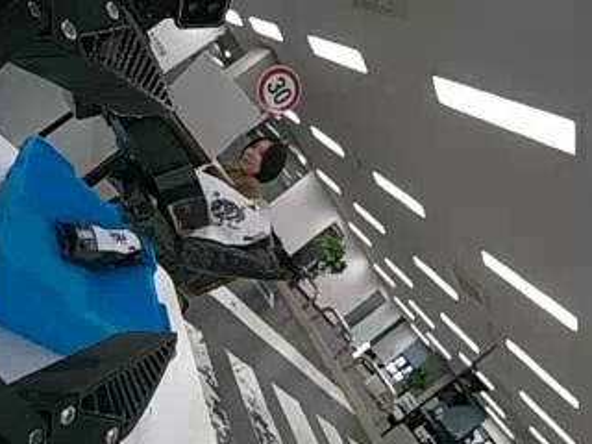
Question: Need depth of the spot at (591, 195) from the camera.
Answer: 2548mm.

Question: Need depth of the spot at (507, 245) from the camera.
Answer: 4024mm.

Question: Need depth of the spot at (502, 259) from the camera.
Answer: 4351mm.

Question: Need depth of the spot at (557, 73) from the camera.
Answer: 2180mm.

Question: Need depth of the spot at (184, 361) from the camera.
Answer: 689mm.

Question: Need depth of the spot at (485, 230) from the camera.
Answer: 4269mm.

